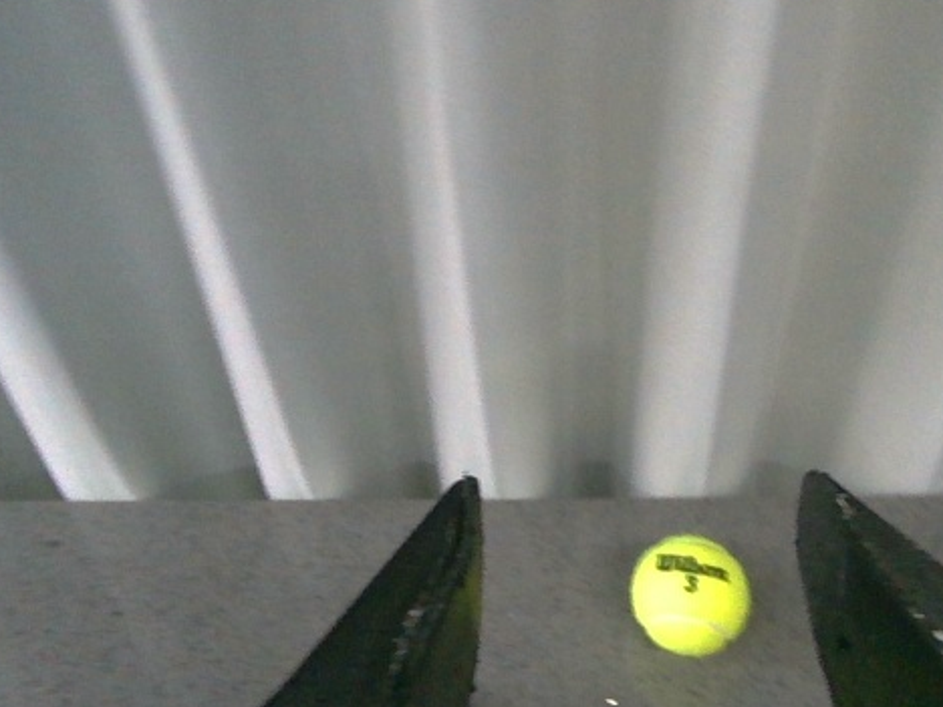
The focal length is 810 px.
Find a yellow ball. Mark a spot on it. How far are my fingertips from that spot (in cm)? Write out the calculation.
Where the fingertips would meet: at (623, 505), depth ≈ 10.2 cm
Yellow ball: at (690, 591), depth ≈ 47.0 cm
Ahead = object depth − fingertip depth = 47.0 − 10.2 = 36.8 cm
Right of the fingertips ≈ 7.1 cm
Down from the fingertips ≈ 12.8 cm
Distance = √(ahead² + right² + down²) = √(36.8² + 7.1² + 12.8²) = 39.6 cm
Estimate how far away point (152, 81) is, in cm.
41.6
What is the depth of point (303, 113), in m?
0.45
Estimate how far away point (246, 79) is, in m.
0.43
